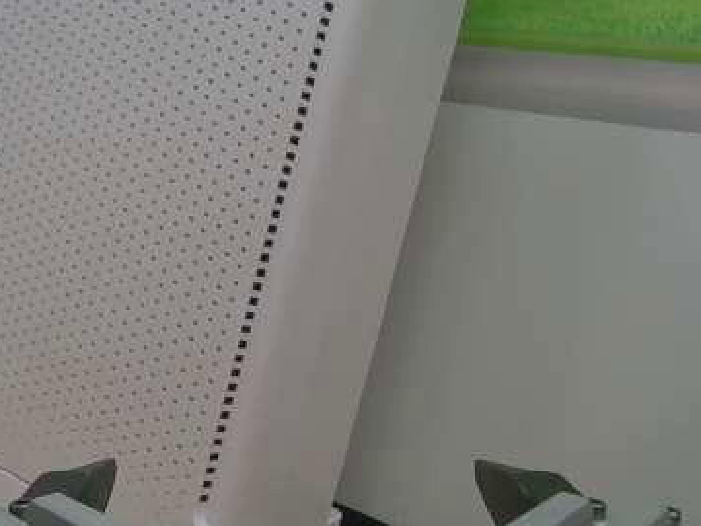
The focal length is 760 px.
Query: What's the depth of point (501,6) in this frame in cm? Answer in JSON.
Result: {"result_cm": 114.3}
Query: What's the depth of point (213,149) in this frame in cm? Answer in JSON.
Result: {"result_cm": 73.8}
Query: What's the depth of point (172,375) in this frame in cm? Answer in JSON.
Result: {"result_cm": 73.1}
